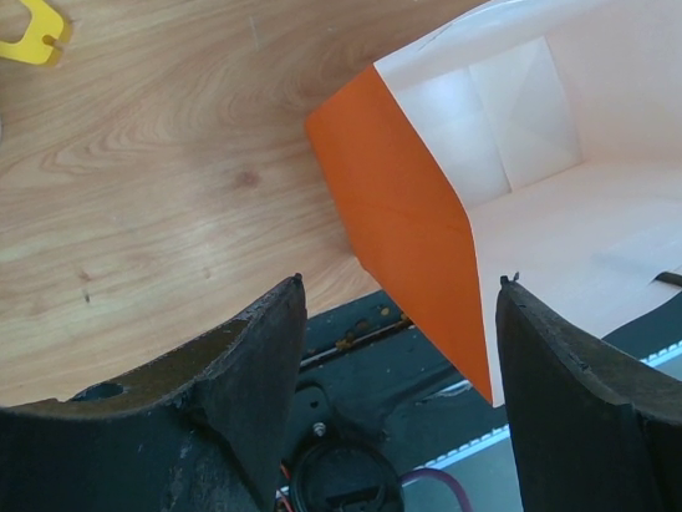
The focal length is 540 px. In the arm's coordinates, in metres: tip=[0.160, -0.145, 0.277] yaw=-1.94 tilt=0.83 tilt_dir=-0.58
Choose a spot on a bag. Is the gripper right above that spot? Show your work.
Bag: pixel (610, 133)
Spot straight below the gripper: (321, 220)
Error right in the image ≈ 0.204 m
Error up in the image ≈ 0.067 m
Image right, in the arm's axes = (cos(yaw), sin(yaw)) = (cos(-1.94), sin(-1.94)) = (-0.361, -0.933)
Image up, in the arm's axes = (-sin(yaw), cos(yaw)) = (0.933, -0.361)
Move = error right · image right + error up · image up = 0.204 · (-0.361, -0.933) + 0.067 · (0.933, -0.361) = (-0.011, -0.215) m
Target = tip + move = (0.160, -0.145) + (-0.011, -0.215) = (0.149, -0.360) m
Length of the move = √((-0.011)² + (-0.215)²) = 0.215 m
Lined up (within 0.02 m)? 0.215 ≥ 0.02, so no
